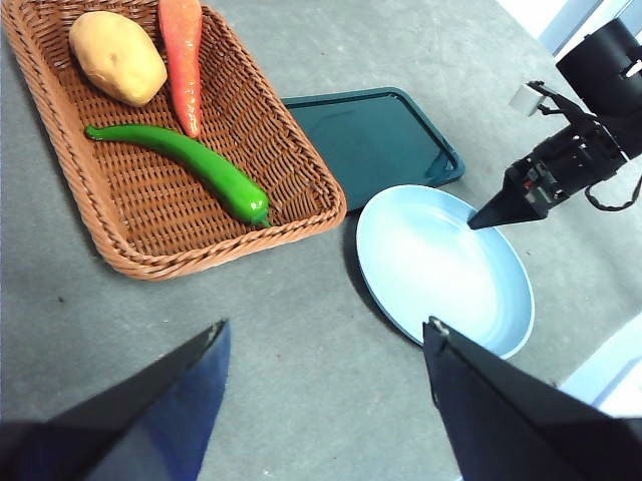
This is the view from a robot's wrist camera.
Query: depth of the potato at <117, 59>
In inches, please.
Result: 15 in
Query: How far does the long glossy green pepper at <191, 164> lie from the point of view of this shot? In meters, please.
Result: 0.38 m
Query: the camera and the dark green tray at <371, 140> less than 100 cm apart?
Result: Yes
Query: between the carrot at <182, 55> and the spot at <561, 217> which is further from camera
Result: The spot at <561, 217>
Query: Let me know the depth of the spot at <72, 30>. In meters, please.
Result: 0.38 m
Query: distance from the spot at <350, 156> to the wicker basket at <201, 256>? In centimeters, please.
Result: 26 cm
